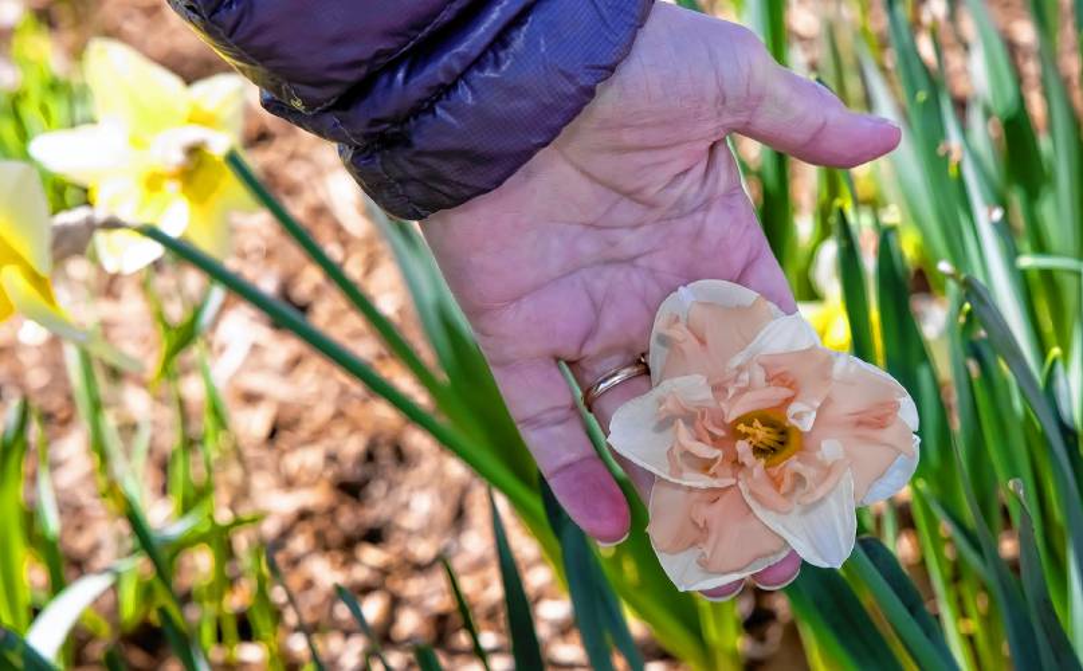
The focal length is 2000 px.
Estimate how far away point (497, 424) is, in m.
0.687
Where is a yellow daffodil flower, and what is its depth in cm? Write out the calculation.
Pixel: (153, 155)
Opposite edges: (105, 39), (207, 251)
Size in the image = sqrt((207 - 105)**2 + (251 - 39)**2) = 235 px
Actual size ~ 8.8 cm
Depth = focal length * actual size / size in the image = 2000 * 8.8 / 235 = 74.9 cm
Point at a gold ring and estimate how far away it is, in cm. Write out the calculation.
Pixel: (613, 380)
Opposite edges: (583, 400), (646, 360)
Size in the image = sqrt((646 - 583)**2 + (400 - 360)**2) = 75 px
Actual size ~ 2.2 cm
Depth = focal length * actual size / size in the image = 2000 * 2.2 / 75 = 58.7 cm
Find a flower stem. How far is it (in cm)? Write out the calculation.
Pixel: (350, 367)
Opposite edges: (141, 226), (536, 503)
Size in the image = sqrt((536 - 141)**2 + (503 - 226)**2) = 482 px
Actual size ~ 14.8 cm
Depth = focal length * actual size / size in the image = 2000 * 14.8 / 482 = 61.4 cm
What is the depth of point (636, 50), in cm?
55.5
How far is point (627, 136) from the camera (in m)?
0.565
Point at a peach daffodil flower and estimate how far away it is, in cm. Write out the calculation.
Pixel: (757, 436)
Opposite edges: (666, 299), (843, 560)
Size in the image = sqrt((843 - 666)**2 + (560 - 299)**2) = 315 px
Actual size ~ 8.3 cm
Depth = focal length * actual size / size in the image = 2000 * 8.3 / 315 = 52.7 cm
